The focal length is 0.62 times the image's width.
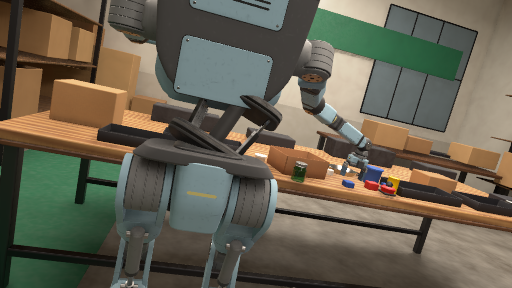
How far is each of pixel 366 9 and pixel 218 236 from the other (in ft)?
20.479

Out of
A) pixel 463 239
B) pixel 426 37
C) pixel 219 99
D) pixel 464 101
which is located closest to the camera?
pixel 219 99

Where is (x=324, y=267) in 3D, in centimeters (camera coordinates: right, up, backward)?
(51.2, -92.3, -242.0)

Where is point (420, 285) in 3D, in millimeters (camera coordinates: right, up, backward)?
(1267, -1090, -2495)

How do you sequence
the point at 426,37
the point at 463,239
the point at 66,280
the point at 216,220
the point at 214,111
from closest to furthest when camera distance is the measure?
the point at 216,220, the point at 66,280, the point at 463,239, the point at 214,111, the point at 426,37

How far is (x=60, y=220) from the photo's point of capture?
2.193 m

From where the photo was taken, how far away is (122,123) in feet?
6.394

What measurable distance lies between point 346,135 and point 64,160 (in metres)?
3.003

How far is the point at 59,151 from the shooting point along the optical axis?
1.339 m

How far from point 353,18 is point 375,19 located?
48.7cm

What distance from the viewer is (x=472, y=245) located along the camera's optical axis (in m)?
3.743

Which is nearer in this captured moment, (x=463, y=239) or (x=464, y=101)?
(x=463, y=239)

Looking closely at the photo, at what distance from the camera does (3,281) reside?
147.8 cm

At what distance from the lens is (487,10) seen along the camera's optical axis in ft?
21.443

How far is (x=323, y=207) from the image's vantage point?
3836 mm

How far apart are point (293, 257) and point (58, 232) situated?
161.7 cm

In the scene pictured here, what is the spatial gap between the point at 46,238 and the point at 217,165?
1.728 metres

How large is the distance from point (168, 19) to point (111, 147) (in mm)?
767

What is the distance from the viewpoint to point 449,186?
2135mm

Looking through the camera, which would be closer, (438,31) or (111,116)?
(111,116)

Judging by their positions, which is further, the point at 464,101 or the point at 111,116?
the point at 464,101

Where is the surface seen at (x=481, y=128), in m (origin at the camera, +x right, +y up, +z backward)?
(4.508, 0.310, -6.477)

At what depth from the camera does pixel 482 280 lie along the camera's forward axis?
2.854 metres
